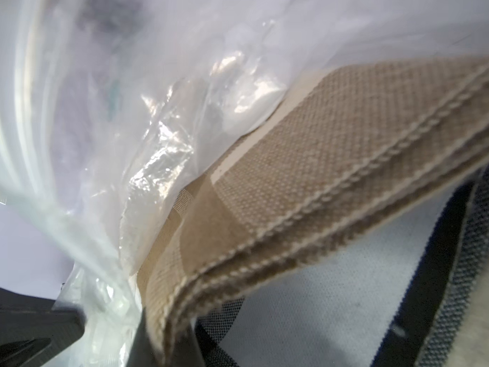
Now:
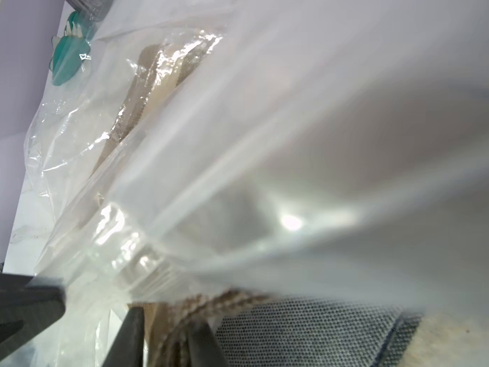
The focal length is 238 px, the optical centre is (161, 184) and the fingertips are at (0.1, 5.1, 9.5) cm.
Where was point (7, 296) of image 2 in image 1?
[37, 317]
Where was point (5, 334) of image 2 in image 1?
[38, 347]
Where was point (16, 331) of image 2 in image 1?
[45, 346]
